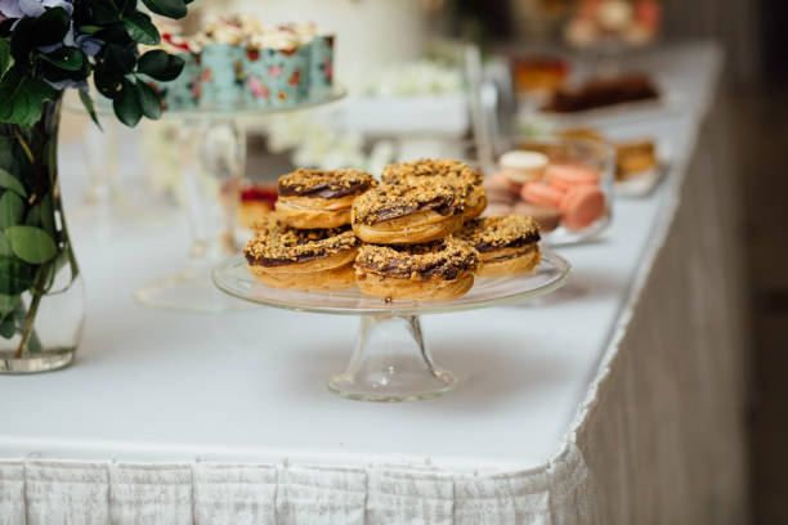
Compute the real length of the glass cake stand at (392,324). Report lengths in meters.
0.26
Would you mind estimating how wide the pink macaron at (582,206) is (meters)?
0.05
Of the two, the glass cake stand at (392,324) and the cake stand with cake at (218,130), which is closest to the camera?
glass cake stand
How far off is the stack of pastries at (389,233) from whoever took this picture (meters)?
1.27
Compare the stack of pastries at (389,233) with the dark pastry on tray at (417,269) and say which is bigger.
stack of pastries
